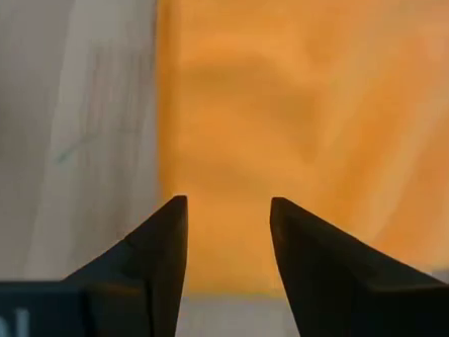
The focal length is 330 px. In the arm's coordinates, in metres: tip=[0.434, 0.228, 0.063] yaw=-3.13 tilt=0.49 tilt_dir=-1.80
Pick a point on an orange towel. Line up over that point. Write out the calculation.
Orange towel: at (343, 77)
Where the gripper would land: (207, 204)
Gap right in the image ≈ 0.084 m
Gap up in the image ≈ 0.077 m
Image right, in the arm's axes = (cos(yaw), sin(yaw)) = (cos(-3.13), sin(-3.13)) = (-1.000, -0.012)
Image up, in the arm's axes = (-sin(yaw), cos(yaw)) = (0.012, -1.000)
Move = gap right × image right + gap up × image up = 0.084 × (-1.000, -0.012) + 0.077 × (0.012, -1.000) = (-0.083, -0.078) m
Goal = tip + move = (0.434, 0.228) + (-0.083, -0.078) = (0.351, 0.150) m
Length of the move = √((-0.083)² + (-0.078)²) = 0.114 m
Already lined up (within 0.02 m)? 0.114 ≥ 0.02, so no
